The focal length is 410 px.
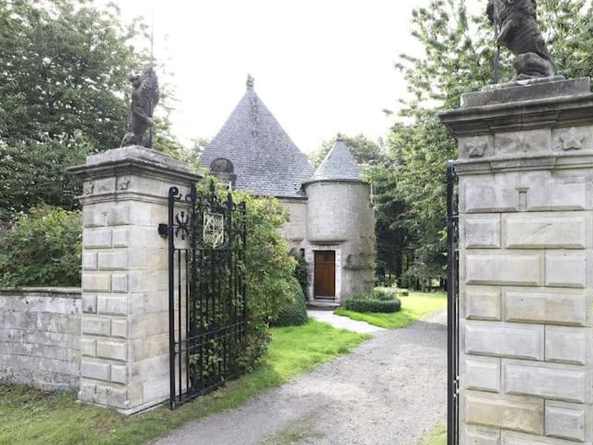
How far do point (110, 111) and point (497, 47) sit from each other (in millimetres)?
16893

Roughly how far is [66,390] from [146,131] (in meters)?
3.71

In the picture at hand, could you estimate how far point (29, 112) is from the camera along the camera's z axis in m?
16.6

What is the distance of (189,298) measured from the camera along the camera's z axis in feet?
19.5

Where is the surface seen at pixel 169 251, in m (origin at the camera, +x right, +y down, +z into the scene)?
(-1.54, 0.39, 5.41)

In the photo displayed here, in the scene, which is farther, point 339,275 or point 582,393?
point 339,275

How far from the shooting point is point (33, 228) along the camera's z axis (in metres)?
7.07

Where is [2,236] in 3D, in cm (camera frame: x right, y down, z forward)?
(-489, 28, 774)

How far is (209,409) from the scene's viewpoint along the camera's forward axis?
17.9 ft

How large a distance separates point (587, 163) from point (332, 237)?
14.8 m

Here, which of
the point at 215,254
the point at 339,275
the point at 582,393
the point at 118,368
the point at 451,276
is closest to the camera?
the point at 582,393

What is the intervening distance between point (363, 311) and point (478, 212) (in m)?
12.8

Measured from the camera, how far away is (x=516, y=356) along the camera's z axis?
2.83 metres

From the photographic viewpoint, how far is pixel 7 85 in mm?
16159

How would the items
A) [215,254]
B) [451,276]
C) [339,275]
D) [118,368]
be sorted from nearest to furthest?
1. [451,276]
2. [118,368]
3. [215,254]
4. [339,275]

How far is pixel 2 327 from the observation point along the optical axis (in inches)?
262

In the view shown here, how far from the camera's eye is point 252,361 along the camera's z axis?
6920 mm

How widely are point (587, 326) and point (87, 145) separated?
16.1m

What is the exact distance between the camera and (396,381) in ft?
21.7

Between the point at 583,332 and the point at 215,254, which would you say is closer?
the point at 583,332

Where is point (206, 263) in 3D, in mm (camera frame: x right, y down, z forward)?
(-1262, 610, 6194)

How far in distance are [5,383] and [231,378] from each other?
319cm

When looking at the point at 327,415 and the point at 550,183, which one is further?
the point at 327,415
